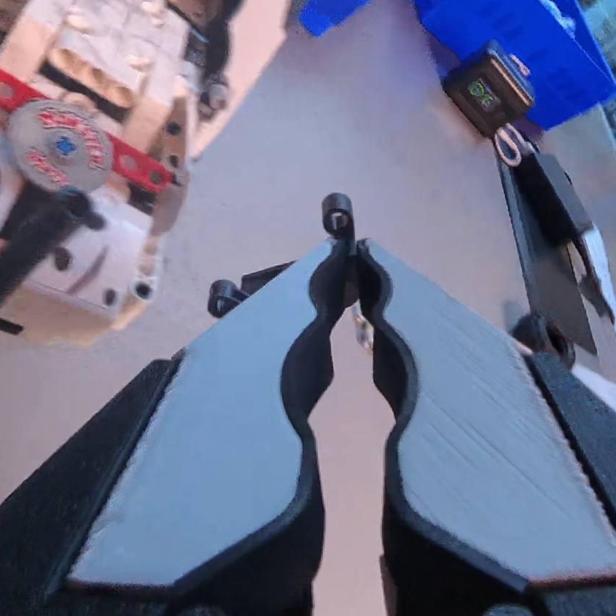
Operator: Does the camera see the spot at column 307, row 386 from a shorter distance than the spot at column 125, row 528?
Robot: no
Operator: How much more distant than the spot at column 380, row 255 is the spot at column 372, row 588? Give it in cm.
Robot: 12.8cm
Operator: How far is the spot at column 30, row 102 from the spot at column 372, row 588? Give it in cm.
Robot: 22.2cm
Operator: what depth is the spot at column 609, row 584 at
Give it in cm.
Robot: 6.1cm
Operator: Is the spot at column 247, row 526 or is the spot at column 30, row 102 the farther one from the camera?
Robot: the spot at column 30, row 102
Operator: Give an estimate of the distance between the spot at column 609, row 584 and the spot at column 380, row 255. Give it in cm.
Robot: 7.7cm
